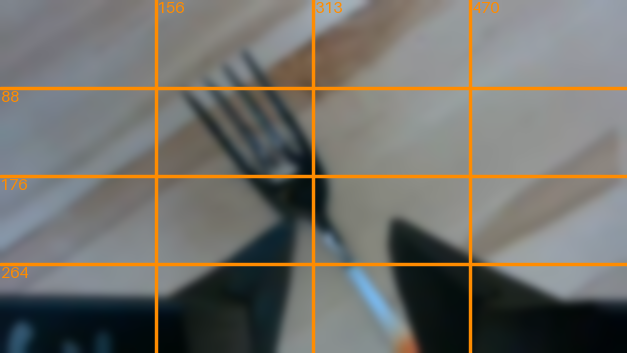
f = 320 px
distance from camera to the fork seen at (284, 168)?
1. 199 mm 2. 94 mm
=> 2
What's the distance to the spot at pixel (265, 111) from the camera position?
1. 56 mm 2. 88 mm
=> 2
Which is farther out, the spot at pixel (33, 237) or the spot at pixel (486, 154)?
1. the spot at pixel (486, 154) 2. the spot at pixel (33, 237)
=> 1
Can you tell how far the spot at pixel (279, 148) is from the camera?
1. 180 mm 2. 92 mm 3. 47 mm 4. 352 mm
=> 2
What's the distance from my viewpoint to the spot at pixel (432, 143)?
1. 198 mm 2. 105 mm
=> 2
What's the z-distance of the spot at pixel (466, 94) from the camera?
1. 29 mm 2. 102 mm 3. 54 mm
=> 2
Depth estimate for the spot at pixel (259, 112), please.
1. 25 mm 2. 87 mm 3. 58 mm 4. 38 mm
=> 2
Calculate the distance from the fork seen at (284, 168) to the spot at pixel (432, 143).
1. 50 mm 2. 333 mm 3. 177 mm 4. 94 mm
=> 1
